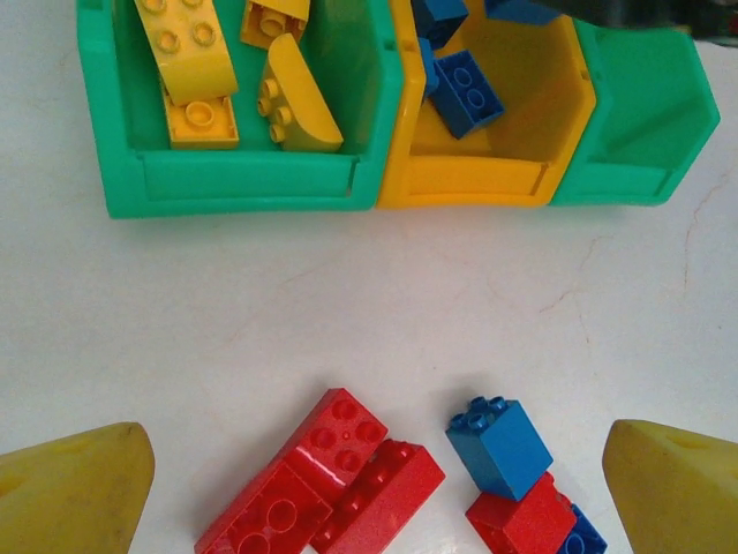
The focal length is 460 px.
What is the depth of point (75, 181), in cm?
20.5
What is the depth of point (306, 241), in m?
0.24
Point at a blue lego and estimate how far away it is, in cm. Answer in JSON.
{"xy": [502, 444], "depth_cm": 22.6}
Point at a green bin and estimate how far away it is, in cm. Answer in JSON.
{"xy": [646, 127], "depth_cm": 33.2}
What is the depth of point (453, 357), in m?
0.26
